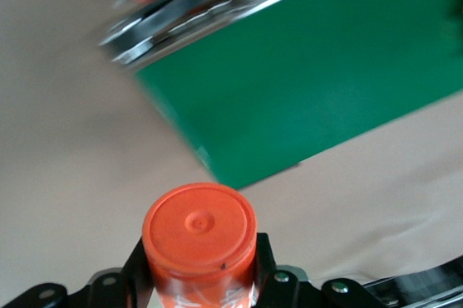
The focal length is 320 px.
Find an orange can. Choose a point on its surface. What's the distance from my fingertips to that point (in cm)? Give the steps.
Where the fingertips would meet: at (205, 250), depth ≈ 16.4 cm
Orange can: at (199, 227), depth ≈ 12.5 cm
Ahead = object depth − fingertip depth = 12.5 − 16.4 = -3.9 cm
Right of the fingertips ≈ 0.0 cm
Down from the fingertips ≈ -2.4 cm
Total distance = √(ahead² + right² + down²) = √((-3.9)² + 0.0² + (-2.4)²) = 4.6 cm
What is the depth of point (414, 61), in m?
0.242
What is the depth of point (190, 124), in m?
0.248
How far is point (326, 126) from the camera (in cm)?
26.9
